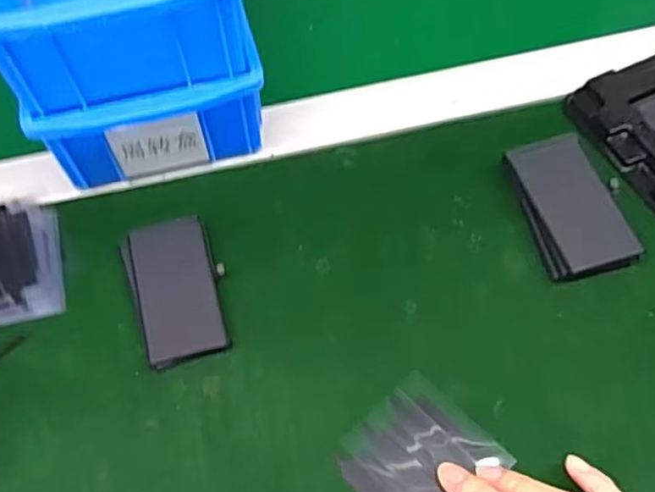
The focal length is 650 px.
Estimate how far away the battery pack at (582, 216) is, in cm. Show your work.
Endpoints: (543, 139), (601, 273)
Physical size ~ 8.4 cm
Size in pixels = sqrt((601 - 543)**2 + (273 - 139)**2) = 146 px
Distance from the camera = focal length * physical size / size in pixels = 650 * 8.4 / 146 = 37.4 cm
